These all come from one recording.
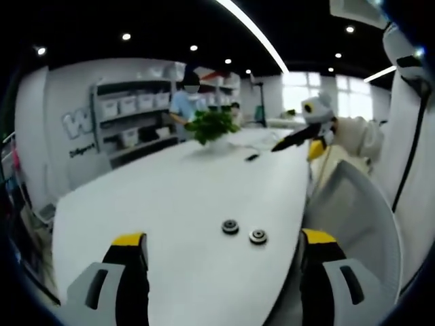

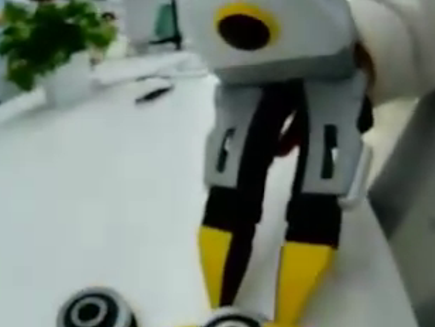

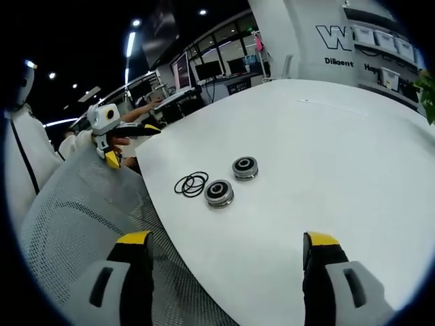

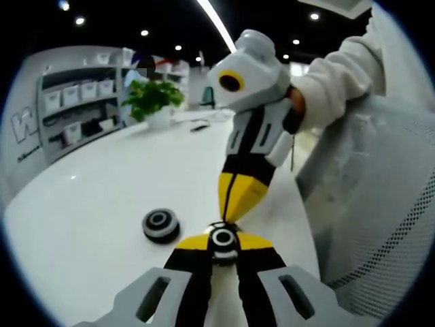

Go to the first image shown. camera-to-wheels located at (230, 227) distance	33.5 centimetres
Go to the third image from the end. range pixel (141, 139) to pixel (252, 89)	26.7 centimetres
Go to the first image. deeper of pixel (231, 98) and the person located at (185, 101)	pixel (231, 98)
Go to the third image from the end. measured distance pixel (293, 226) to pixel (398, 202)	15.4 centimetres
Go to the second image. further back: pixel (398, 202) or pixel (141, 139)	pixel (141, 139)
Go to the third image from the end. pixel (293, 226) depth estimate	12.8 centimetres
